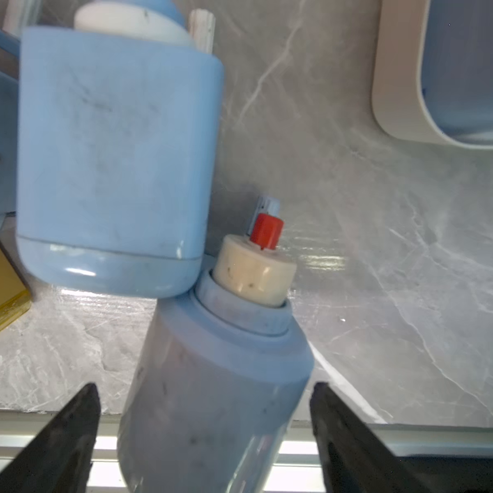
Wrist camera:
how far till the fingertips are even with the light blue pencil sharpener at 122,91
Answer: 12mm.
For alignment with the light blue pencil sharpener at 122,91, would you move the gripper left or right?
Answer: Left.
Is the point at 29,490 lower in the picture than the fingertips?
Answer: Yes.
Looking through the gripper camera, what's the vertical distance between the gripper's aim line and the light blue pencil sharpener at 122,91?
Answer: Up 88mm.
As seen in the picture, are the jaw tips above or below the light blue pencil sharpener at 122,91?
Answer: Below.
